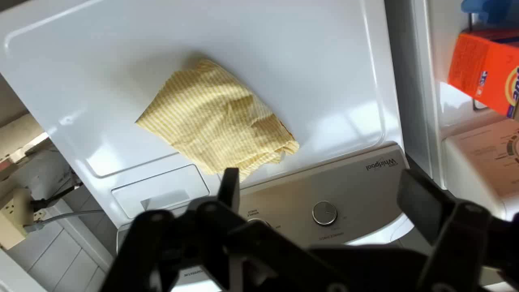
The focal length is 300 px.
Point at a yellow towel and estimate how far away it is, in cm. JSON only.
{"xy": [206, 114], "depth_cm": 55.9}
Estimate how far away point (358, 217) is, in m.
0.592
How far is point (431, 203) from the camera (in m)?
0.129
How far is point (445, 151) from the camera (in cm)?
64.4
